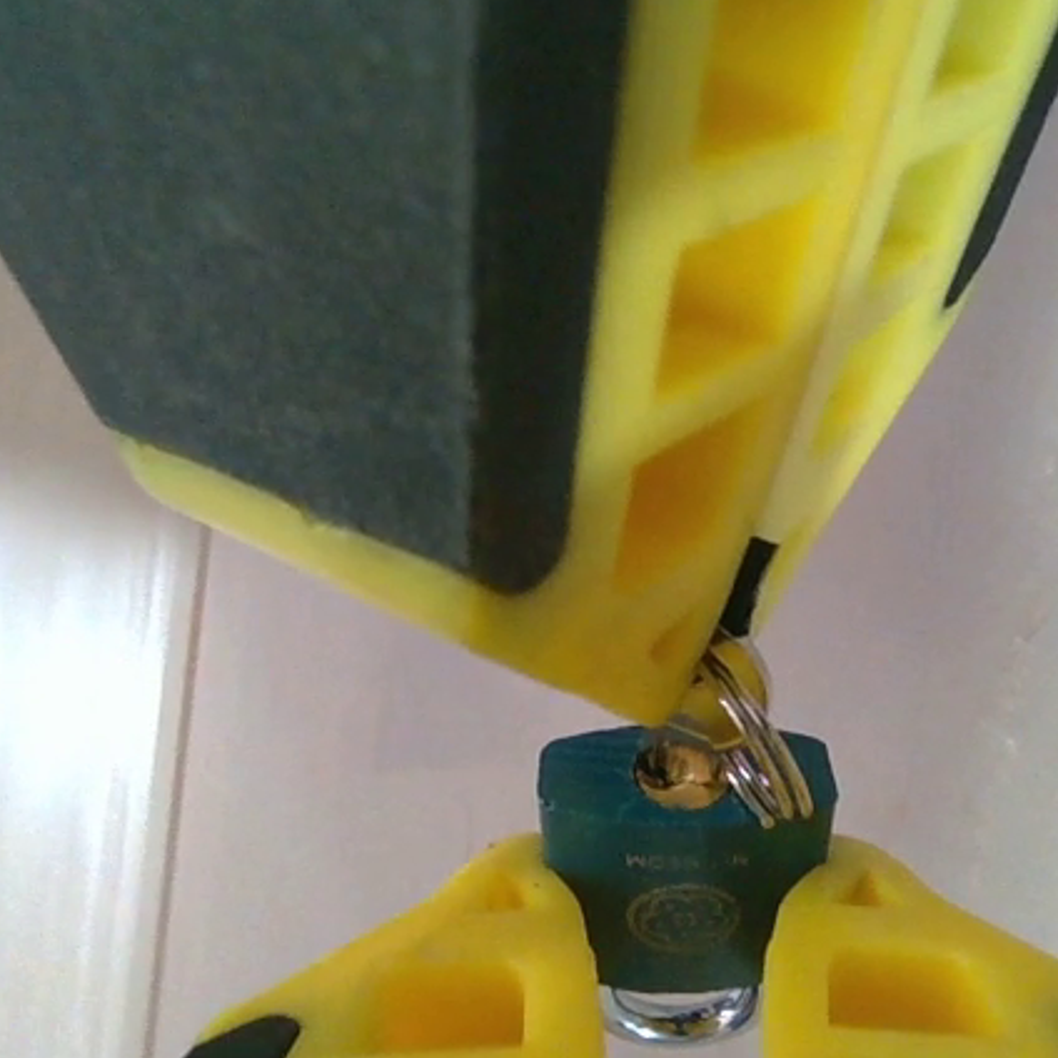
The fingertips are 0.096 m off the tabletop.
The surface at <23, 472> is 0.081 m above the tabletop.
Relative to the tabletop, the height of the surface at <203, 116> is 0.152 m.
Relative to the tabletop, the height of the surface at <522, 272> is 0.145 m.
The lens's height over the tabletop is 0.162 m.
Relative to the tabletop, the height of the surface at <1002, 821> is 0.000 m.
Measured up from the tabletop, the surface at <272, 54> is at 0.151 m.
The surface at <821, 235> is 0.126 m above the tabletop.
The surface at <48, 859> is 0.054 m above the tabletop.
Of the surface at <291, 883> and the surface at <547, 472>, the surface at <291, 883> is lower.
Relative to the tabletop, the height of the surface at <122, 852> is 0.019 m.
